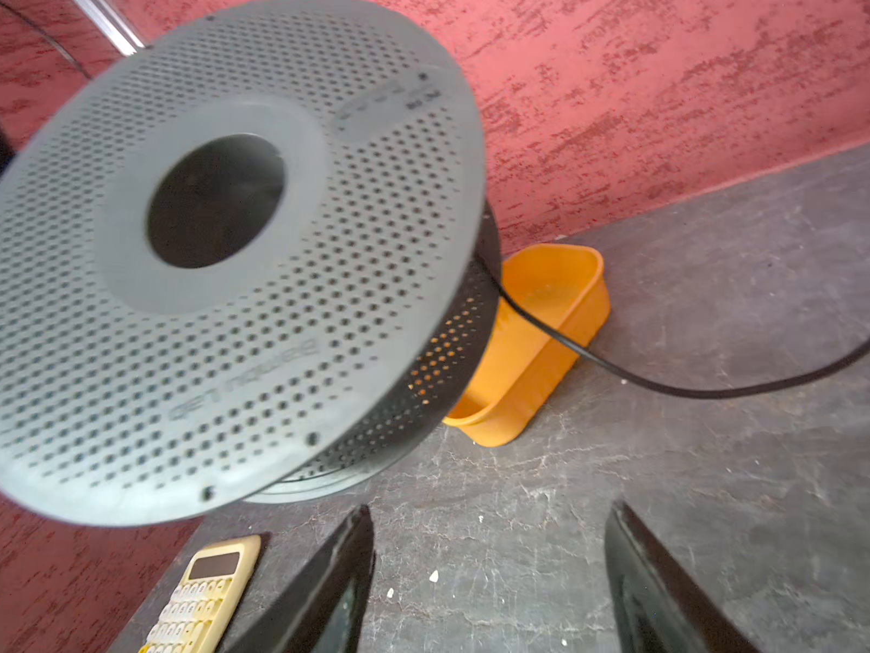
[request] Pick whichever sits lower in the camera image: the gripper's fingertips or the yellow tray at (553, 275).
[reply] The gripper's fingertips
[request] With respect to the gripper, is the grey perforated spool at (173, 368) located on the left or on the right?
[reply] Left
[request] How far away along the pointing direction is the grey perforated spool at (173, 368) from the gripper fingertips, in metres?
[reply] Roughly 0.032 metres
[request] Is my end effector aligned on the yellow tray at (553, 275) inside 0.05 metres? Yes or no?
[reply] No
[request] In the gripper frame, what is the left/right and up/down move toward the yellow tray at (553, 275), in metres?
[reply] 0.099 metres to the right, 0.088 metres down
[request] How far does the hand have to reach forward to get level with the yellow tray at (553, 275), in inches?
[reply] Roughly 15.9 inches
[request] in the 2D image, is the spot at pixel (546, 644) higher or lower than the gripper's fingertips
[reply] Lower
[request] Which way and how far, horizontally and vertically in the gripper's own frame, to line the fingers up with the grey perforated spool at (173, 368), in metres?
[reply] 0.092 metres to the left, 0.025 metres up
